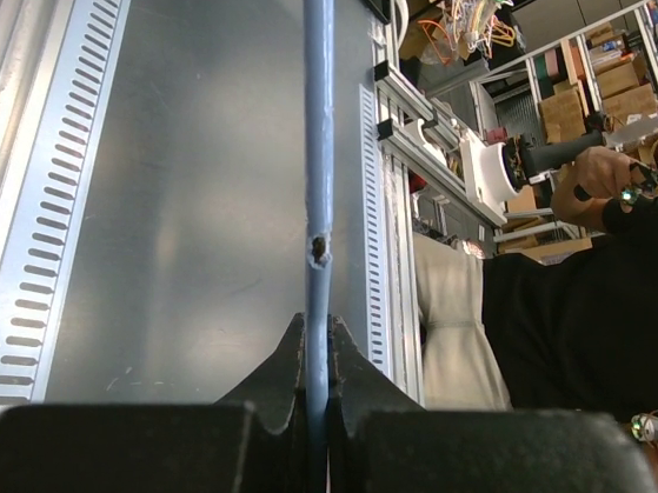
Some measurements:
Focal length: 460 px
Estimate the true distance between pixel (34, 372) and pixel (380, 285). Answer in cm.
39.7 centimetres
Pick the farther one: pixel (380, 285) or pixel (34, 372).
Pixel (380, 285)
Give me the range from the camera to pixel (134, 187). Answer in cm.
34.5 centimetres
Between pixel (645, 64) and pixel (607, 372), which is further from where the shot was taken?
Pixel (645, 64)
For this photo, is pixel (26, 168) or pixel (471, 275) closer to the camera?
Pixel (26, 168)
